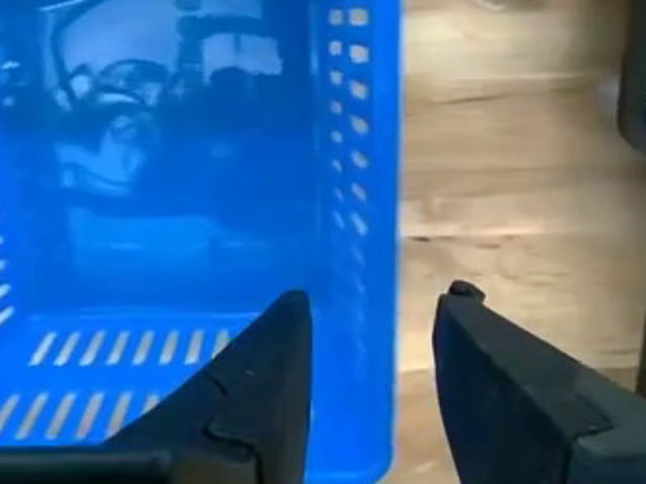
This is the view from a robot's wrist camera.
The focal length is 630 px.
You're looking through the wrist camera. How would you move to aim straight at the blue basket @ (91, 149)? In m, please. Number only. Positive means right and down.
(-0.072, -0.011)

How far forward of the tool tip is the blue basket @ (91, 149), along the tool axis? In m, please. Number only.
0.070

